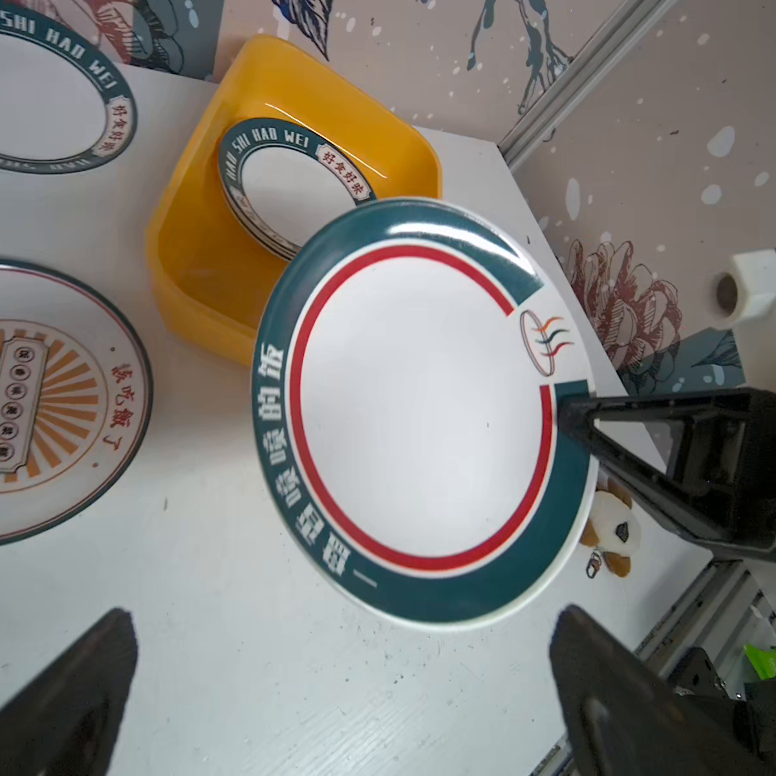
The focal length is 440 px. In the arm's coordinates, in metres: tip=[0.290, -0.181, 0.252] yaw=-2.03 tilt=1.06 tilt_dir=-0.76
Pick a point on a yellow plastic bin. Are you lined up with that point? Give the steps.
Yellow plastic bin: pixel (217, 249)
Spot straight below the gripper: (163, 641)
Error right in the image ≈ -0.009 m (measured in the arm's xy plane; from this camera angle, the point appears right of the landing spot)
Error up in the image ≈ 0.299 m
Image right, in the arm's axes = (cos(yaw), sin(yaw)) = (cos(-2.03), sin(-2.03)) = (-0.443, -0.896)
Image up, in the arm's axes = (-sin(yaw), cos(yaw)) = (0.896, -0.443)
Move = error right * image right + error up * image up = -0.009 * (-0.443, -0.896) + 0.299 * (0.896, -0.443) = (0.272, -0.124) m
Goal = tip + move = (0.290, -0.181) + (0.272, -0.124) = (0.562, -0.305) m
Length of the move = sqrt(0.272^2 + (-0.124)^2) = 0.299 m
Lined up (within 0.02 m)? 0.299 >= 0.02, so no
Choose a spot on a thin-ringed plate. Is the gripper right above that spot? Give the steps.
Thin-ringed plate: pixel (420, 359)
Spot straight below the gripper: (163, 641)
Error right in the image ≈ 0.068 m
Error up in the image ≈ 0.110 m
Image right, in the arm's axes = (cos(yaw), sin(yaw)) = (cos(-2.03), sin(-2.03)) = (-0.443, -0.896)
Image up, in the arm's axes = (-sin(yaw), cos(yaw)) = (0.896, -0.443)
Move = error right * image right + error up * image up = 0.068 * (-0.443, -0.896) + 0.110 * (0.896, -0.443) = (0.068, -0.110) m
Goal = tip + move = (0.290, -0.181) + (0.068, -0.110) = (0.358, -0.291) m
Length of the move = sqrt(0.068^2 + (-0.110)^2) = 0.129 m
Lined up (within 0.02 m)? 0.129 >= 0.02, so no
